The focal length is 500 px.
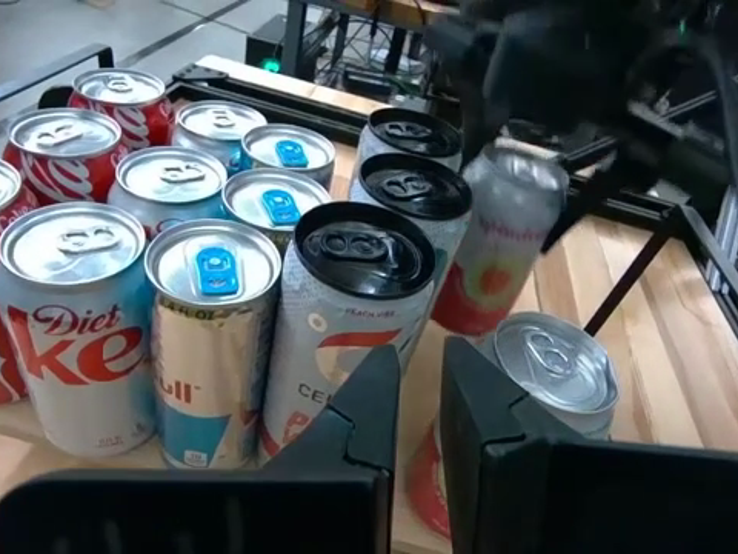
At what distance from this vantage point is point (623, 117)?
0.240 m

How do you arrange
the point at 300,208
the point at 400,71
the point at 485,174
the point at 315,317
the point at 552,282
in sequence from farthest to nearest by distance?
the point at 400,71
the point at 552,282
the point at 485,174
the point at 300,208
the point at 315,317

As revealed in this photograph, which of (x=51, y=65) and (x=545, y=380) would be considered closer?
(x=545, y=380)

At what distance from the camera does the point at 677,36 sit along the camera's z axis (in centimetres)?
22.7

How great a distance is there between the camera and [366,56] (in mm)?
2809

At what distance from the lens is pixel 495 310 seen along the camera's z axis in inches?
12.33

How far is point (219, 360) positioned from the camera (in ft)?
0.640

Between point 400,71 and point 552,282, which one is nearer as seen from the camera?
point 552,282

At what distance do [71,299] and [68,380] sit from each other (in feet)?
0.149

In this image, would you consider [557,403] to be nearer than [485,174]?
Yes

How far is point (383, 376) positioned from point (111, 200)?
8.20 inches

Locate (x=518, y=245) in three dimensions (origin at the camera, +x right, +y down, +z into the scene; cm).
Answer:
(8.5, -1.8, 28.8)

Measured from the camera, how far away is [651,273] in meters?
0.610

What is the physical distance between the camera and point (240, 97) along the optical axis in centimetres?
70.7

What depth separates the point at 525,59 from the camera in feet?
0.714

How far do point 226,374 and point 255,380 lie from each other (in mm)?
19

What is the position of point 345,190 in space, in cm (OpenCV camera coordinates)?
(-3.0, -10.5, 60.5)

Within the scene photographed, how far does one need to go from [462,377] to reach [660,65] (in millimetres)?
219

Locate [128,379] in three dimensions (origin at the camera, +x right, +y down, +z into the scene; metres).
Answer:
(-0.110, 0.047, 0.222)

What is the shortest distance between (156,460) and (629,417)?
1.215ft

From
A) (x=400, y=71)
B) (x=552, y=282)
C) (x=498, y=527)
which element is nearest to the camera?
(x=498, y=527)

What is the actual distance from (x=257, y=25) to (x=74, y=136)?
3913 mm

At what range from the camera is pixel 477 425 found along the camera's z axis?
7.4 centimetres
